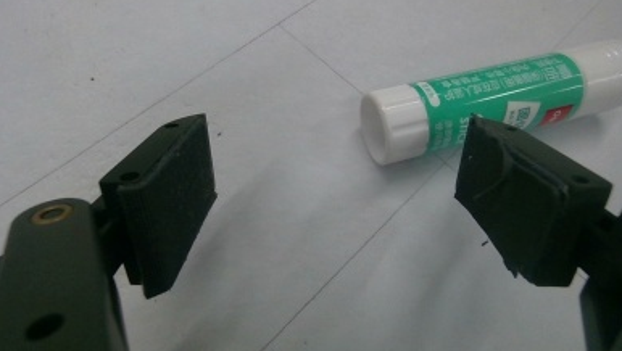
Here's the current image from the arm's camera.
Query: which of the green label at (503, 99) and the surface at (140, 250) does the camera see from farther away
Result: green label at (503, 99)
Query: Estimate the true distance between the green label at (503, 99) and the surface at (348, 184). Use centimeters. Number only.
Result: 6
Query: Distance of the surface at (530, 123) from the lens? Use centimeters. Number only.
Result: 12
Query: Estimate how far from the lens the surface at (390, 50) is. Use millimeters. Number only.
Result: 149
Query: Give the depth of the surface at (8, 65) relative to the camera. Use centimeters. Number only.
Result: 14
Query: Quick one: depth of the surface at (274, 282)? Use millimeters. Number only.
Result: 110
